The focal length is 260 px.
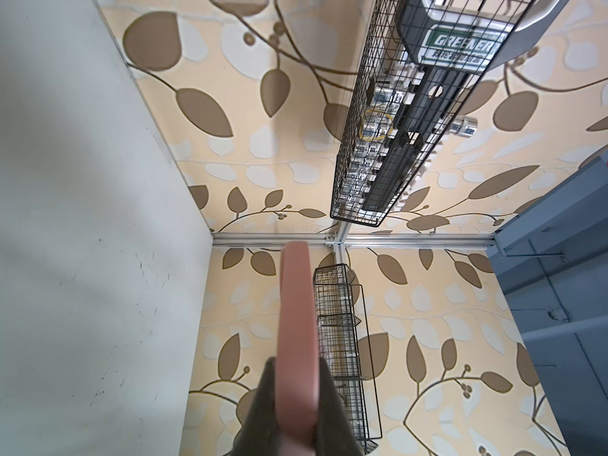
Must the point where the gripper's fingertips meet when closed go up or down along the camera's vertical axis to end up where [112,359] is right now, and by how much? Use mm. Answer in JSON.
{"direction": "down", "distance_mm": 111}

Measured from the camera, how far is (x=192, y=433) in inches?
23.84

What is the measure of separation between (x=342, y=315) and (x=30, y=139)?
0.69 meters

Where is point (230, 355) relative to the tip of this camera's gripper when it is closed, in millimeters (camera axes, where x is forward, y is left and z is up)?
(598, 201, -278)

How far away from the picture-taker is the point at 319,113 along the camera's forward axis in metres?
0.48

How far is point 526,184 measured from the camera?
0.67m

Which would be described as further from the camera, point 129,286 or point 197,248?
point 197,248

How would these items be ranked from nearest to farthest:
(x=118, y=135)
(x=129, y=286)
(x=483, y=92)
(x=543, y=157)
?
(x=118, y=135)
(x=129, y=286)
(x=483, y=92)
(x=543, y=157)

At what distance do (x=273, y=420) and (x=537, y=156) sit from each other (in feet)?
2.54

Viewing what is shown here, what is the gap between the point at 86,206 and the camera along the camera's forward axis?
0.28 m

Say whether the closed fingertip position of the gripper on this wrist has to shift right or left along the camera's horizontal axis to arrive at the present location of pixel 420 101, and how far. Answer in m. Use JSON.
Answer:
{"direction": "right", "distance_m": 0.132}

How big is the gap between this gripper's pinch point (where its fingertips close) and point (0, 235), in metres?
0.27

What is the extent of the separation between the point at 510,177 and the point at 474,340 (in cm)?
43.8

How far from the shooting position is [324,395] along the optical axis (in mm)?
72

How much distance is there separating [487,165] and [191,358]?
0.82 m

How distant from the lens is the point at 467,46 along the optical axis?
0.771ft

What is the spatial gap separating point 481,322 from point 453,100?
741 millimetres

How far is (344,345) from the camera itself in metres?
0.69

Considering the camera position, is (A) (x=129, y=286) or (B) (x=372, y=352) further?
(B) (x=372, y=352)

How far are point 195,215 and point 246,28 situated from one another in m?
0.41

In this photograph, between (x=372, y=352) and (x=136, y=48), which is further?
(x=372, y=352)

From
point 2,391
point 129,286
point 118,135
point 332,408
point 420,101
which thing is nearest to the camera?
point 332,408

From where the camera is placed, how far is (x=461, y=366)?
0.72 m

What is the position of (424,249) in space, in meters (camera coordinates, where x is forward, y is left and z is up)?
(0.891, -0.414, -0.070)

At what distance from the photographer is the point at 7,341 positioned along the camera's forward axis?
0.20 m

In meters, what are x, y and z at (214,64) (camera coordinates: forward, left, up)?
(0.397, 0.143, 0.241)

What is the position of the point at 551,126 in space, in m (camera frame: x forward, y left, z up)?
(0.522, -0.492, 0.190)
